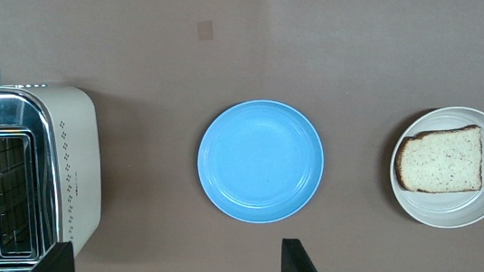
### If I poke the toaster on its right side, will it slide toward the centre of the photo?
no

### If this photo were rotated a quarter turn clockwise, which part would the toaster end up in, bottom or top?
top

